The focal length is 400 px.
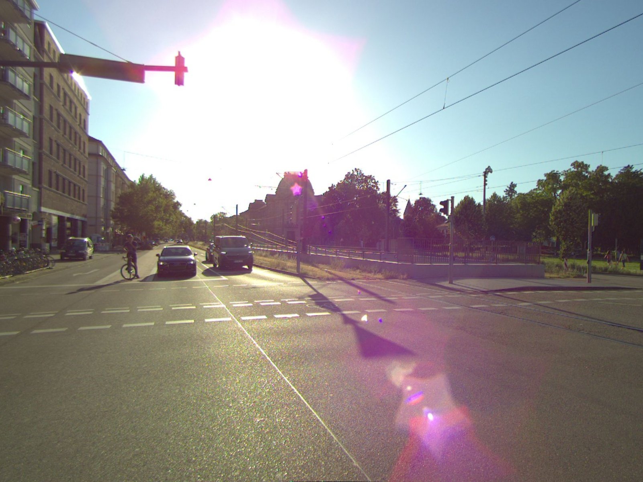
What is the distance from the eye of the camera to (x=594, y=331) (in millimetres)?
6917

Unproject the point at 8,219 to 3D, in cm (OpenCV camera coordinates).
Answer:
(-2400, -156, 3140)

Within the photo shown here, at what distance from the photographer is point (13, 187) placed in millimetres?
31872

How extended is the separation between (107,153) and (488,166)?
69.2m

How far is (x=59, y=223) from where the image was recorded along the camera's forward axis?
45888 millimetres

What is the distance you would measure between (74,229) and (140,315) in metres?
51.6

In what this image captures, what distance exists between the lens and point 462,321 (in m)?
7.80

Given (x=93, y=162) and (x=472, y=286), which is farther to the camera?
(x=93, y=162)

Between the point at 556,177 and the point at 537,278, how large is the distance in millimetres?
70523

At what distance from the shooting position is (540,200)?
252 feet

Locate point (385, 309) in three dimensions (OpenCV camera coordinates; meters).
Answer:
(1.47, 1.51, 8.98)

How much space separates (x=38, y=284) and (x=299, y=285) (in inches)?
385

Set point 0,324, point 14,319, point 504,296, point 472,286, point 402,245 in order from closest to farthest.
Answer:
point 0,324, point 14,319, point 504,296, point 472,286, point 402,245

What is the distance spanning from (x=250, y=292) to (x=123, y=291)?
4.21 m

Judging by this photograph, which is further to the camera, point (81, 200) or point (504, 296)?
point (81, 200)

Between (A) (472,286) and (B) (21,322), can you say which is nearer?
(B) (21,322)

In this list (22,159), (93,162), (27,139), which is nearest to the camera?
(22,159)

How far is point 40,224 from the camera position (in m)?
38.3

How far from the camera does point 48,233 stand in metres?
41.1

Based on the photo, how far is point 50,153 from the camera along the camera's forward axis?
40665mm

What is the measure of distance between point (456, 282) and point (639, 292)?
600 centimetres

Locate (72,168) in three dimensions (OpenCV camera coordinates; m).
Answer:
(-30.17, -8.38, 49.30)

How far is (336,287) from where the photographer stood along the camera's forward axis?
43.7 feet
